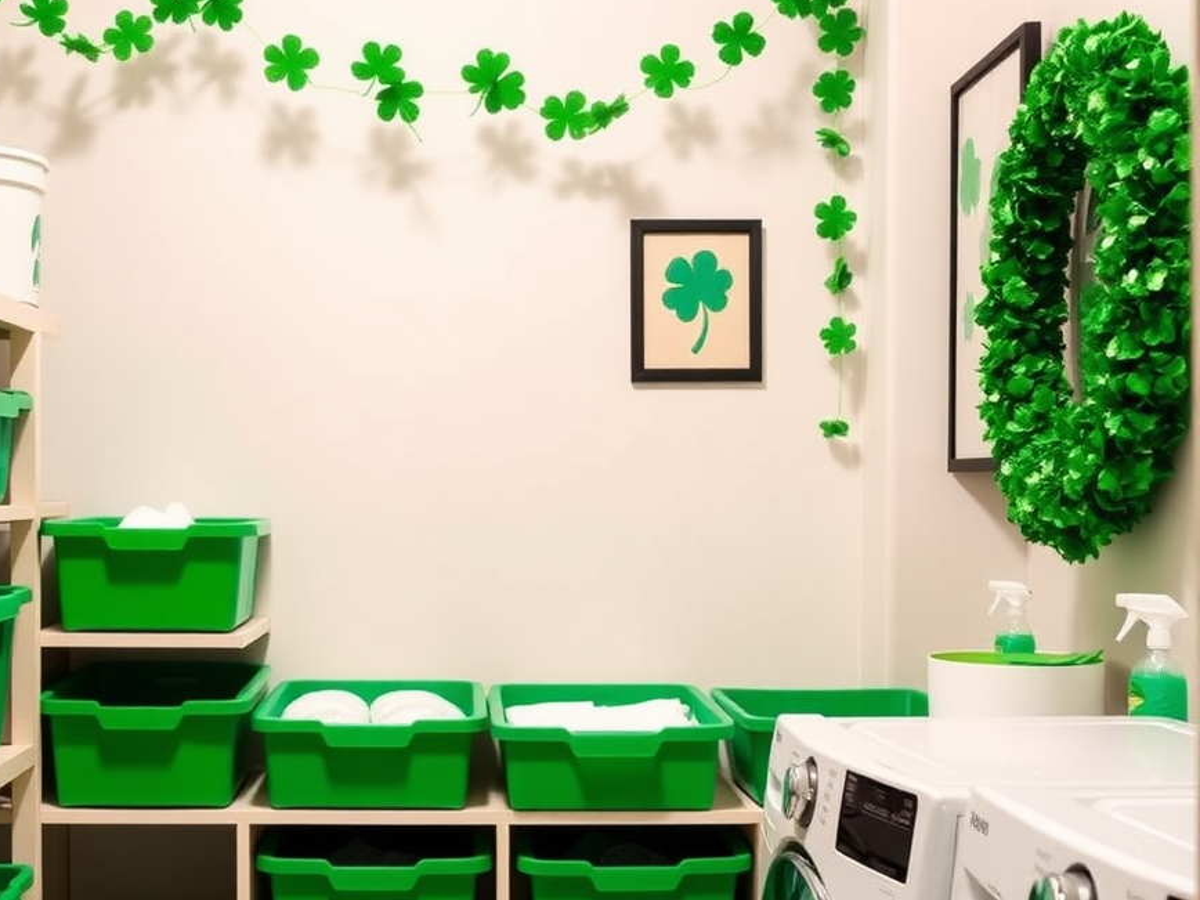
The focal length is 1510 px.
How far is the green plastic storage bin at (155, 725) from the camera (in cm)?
241.6
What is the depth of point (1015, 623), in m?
2.08
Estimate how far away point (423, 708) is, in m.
2.52
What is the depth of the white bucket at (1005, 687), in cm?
191.8
